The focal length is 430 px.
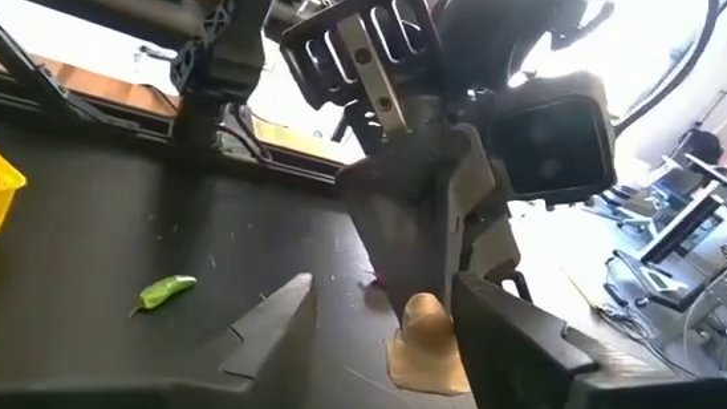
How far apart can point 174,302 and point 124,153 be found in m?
0.22

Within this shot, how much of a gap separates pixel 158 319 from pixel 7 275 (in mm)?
109

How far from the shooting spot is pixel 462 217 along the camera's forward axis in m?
0.16

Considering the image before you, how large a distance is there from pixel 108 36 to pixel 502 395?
866 millimetres

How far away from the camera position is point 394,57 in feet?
0.58

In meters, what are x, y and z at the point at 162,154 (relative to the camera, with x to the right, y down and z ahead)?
(-0.240, -0.059, 0.509)

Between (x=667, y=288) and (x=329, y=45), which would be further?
(x=667, y=288)

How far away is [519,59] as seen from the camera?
208 millimetres

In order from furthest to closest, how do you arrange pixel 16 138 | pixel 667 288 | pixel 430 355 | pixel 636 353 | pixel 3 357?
pixel 667 288 > pixel 636 353 > pixel 16 138 > pixel 3 357 > pixel 430 355

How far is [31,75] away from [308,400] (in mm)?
415

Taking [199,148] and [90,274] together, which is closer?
[90,274]

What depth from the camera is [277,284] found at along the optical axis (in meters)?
0.42

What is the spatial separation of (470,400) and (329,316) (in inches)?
6.23

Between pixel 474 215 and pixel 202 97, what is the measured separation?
42.1cm

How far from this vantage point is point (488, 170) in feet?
0.56

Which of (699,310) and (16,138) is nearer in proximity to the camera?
(16,138)

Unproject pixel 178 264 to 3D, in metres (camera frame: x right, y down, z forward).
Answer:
(-0.168, 0.055, 0.384)

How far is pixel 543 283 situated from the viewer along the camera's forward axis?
2763 mm

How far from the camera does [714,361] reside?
2.90 metres

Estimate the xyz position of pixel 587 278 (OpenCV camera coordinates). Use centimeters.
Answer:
(162.2, 53.7, 315.1)

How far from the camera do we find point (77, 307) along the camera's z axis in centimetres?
30.6

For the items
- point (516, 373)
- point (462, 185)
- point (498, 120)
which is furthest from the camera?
point (498, 120)

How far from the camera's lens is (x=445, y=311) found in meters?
0.12
